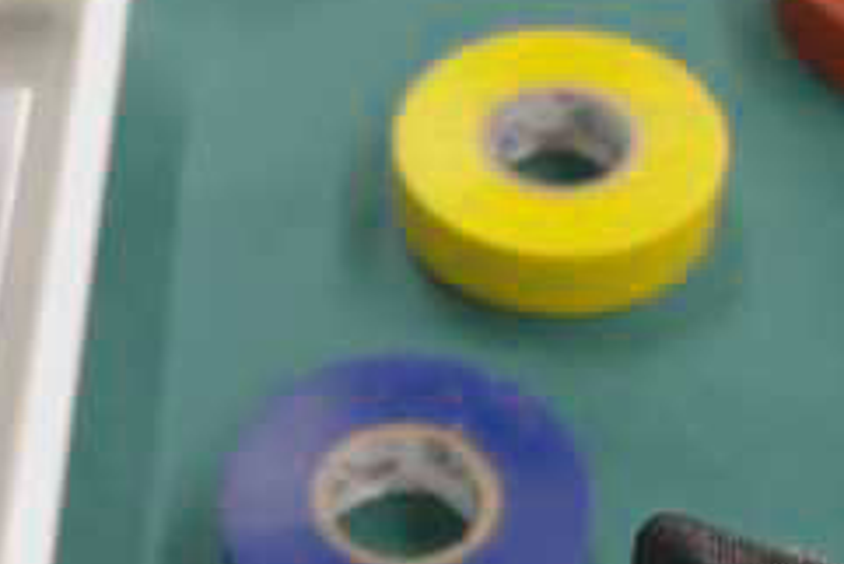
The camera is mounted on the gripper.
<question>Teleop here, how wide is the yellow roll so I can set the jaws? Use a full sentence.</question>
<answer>The yellow roll has a width of 7.2 cm.</answer>
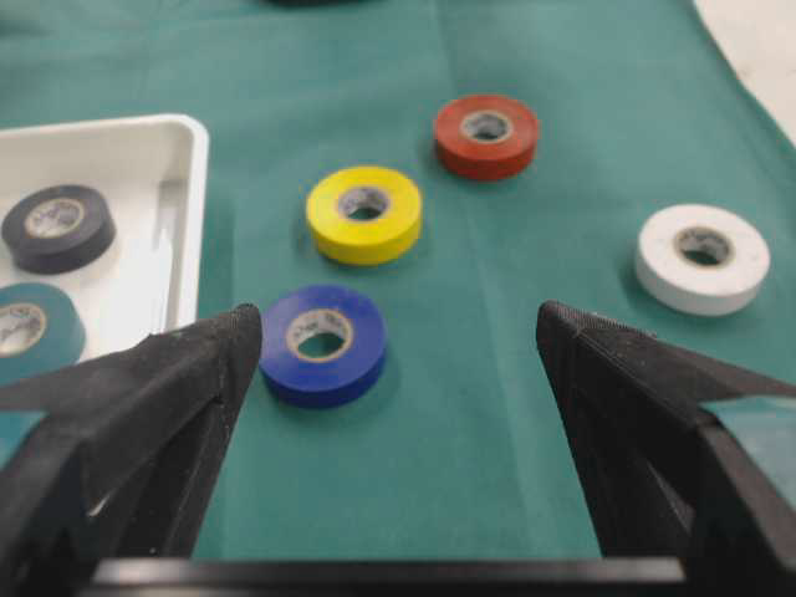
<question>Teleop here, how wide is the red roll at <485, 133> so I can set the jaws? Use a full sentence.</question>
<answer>The red roll at <485, 133> has a width of 7.2 cm.</answer>
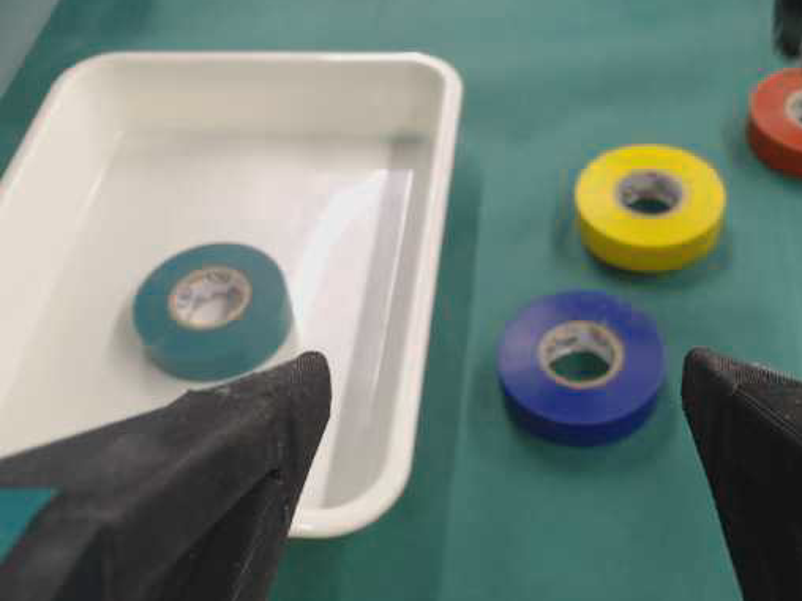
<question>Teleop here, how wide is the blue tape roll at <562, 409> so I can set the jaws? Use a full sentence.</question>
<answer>The blue tape roll at <562, 409> has a width of 7.3 cm.</answer>
